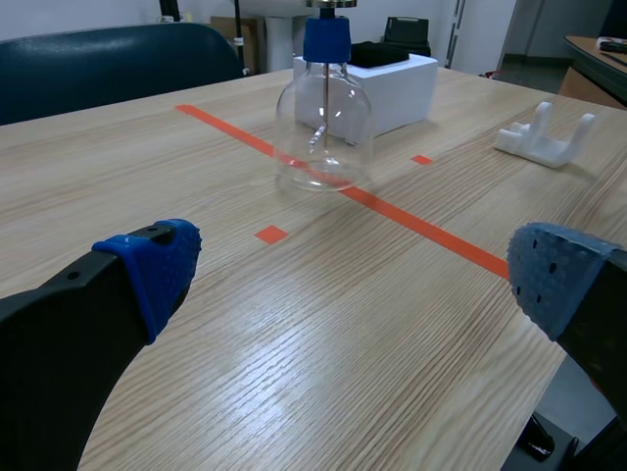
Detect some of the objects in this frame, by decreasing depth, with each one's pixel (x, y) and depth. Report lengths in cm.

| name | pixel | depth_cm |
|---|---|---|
| cardboard box | [225, 26] | 254.7 |
| dark blue chair | [43, 76] | 54.0 |
| white box | [400, 94] | 47.6 |
| black cloth | [367, 54] | 46.2 |
| white plastic holder | [529, 141] | 43.7 |
| clear glass bottle | [323, 138] | 33.1 |

